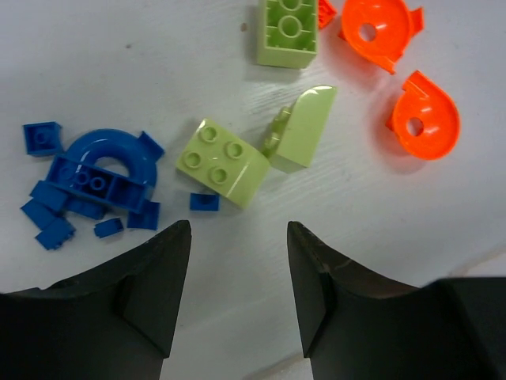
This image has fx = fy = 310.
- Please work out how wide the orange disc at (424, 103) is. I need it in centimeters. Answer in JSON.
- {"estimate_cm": 4.7}
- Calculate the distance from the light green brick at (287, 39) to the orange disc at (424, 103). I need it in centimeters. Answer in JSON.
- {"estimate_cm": 9.7}
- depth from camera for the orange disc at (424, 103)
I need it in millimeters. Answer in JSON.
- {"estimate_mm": 196}
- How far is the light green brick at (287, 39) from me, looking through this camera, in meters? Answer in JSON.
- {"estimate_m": 0.175}
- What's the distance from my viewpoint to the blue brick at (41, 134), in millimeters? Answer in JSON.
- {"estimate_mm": 161}
